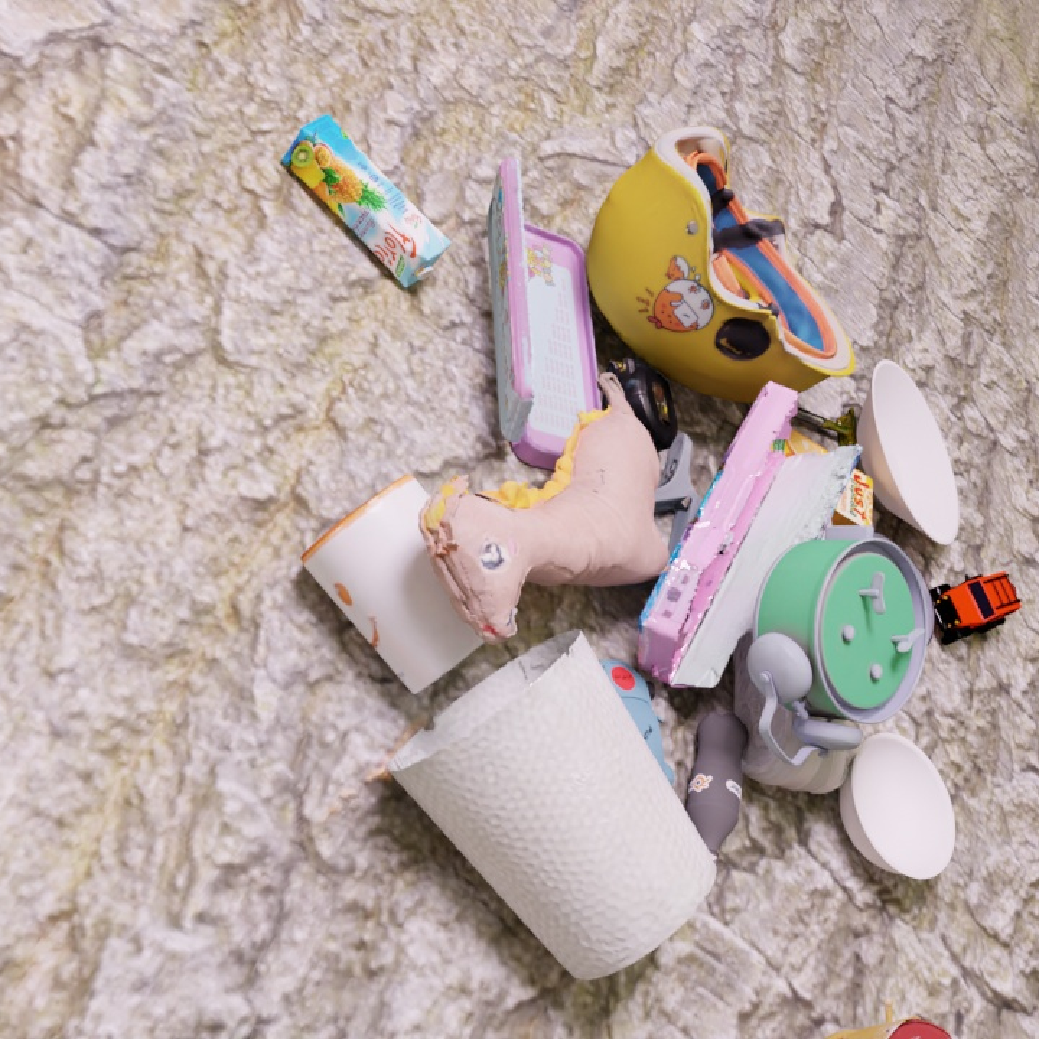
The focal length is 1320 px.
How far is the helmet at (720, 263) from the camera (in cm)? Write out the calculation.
Opposite edges: (660, 137), (806, 389)
Real size ≈ 23.2 cm
Size in the image = √((806 − 660)² + (389 − 137)²) = 291 px
Depth = focal length × real size ÷ size in the image = 1320 × 23.2 ÷ 291 = 105.2 cm
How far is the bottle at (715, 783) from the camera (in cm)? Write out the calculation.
Opposite edges: (720, 711), (710, 853)
Real size ≈ 9.7 cm
Size in the image = √((720 − 710)² + (853 − 711)²) = 142 px
Depth = focal length × real size ÷ size in the image = 1320 × 9.7 ÷ 142 = 90.2 cm
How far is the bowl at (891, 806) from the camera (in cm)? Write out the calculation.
Opposite edges: (897, 734), (897, 874)
Real size ≈ 10.5 cm
Size in the image = 874 − 734 = 140 px
Depth = focal length × real size ÷ size in the image = 1320 × 10.5 ÷ 140 = 99.0 cm
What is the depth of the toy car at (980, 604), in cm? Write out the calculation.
Opposite edges: (935, 618), (1017, 592)
Real size ≈ 7.7 cm
Size in the image = √((1017 − 935)² + (618 − 592)²) = 86 px
Depth = focal length × real size ÷ size in the image = 1320 × 7.7 ÷ 86 = 118.2 cm
